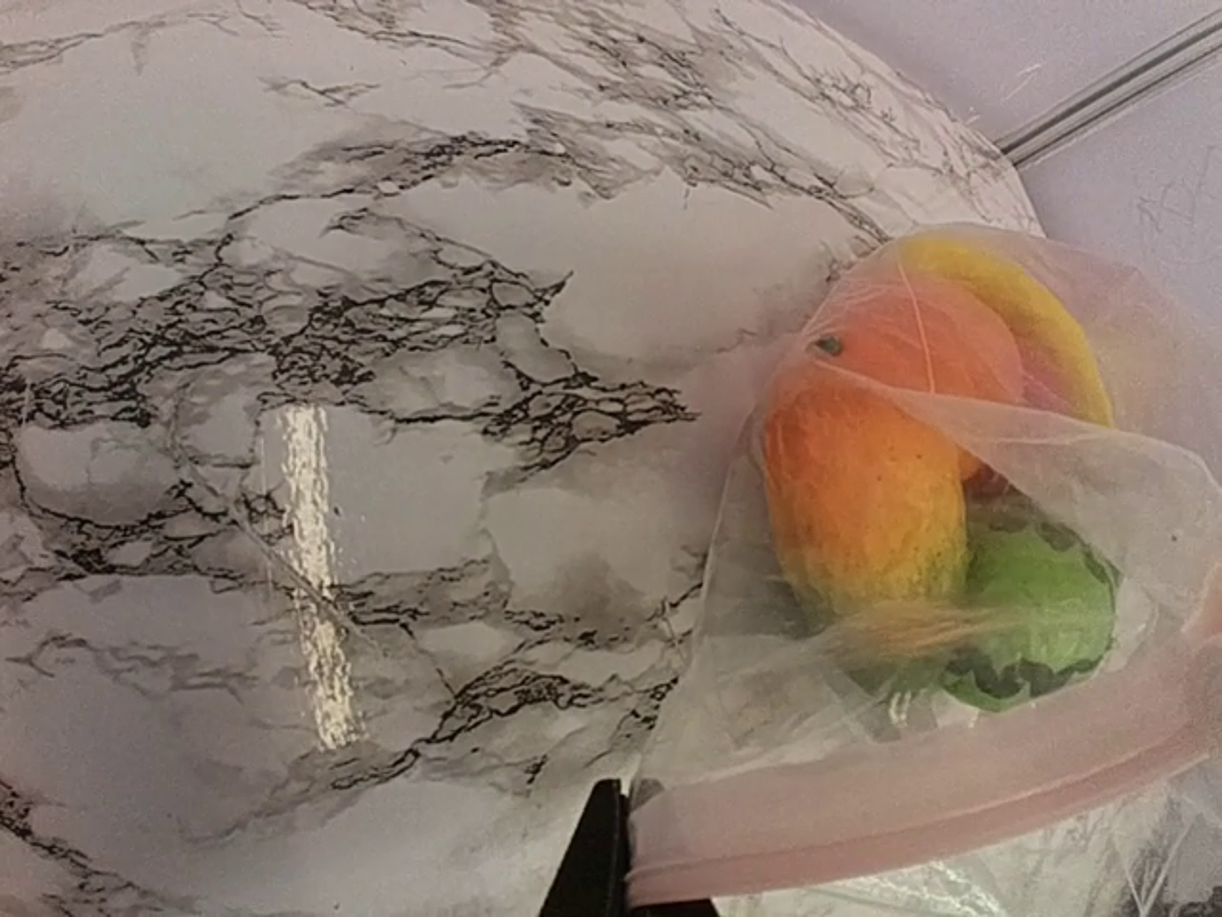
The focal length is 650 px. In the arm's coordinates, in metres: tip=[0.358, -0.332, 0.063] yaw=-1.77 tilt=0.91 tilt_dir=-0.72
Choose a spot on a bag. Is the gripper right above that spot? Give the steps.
Bag: pixel (965, 438)
Where the gripper would land: (501, 764)
Gap right in the image ≈ 0.095 m
Gap up in the image ≈ 0.076 m
Image right, in the arm's axes = (cos(yaw), sin(yaw)) = (cos(-1.77), sin(-1.77)) = (-0.198, -0.980)
Image up, in the arm's axes = (-sin(yaw), cos(yaw)) = (0.980, -0.198)
Move = gap right × image right + gap up × image up = 0.095 × (-0.198, -0.980) + 0.076 × (0.980, -0.198) = (0.056, -0.108) m
Goal = tip + move = (0.358, -0.332) + (0.056, -0.108) = (0.414, -0.440) m
Length of the move = √(0.056² + (-0.108)²) = 0.122 m
Lined up (within 0.02 m)? 0.122 ≥ 0.02, so no
